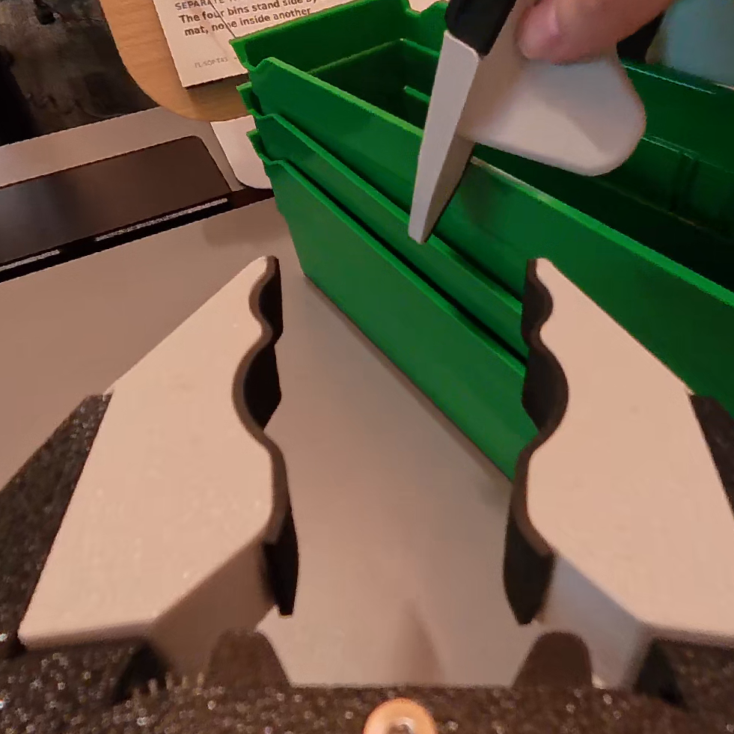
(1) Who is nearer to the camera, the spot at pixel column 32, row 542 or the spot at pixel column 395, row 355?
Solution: The spot at pixel column 32, row 542
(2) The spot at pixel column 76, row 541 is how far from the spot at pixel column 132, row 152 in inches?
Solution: Roughly 19.5 inches
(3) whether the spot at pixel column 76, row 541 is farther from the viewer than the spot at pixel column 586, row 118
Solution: No
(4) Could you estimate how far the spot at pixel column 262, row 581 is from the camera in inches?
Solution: Roughly 2.9 inches
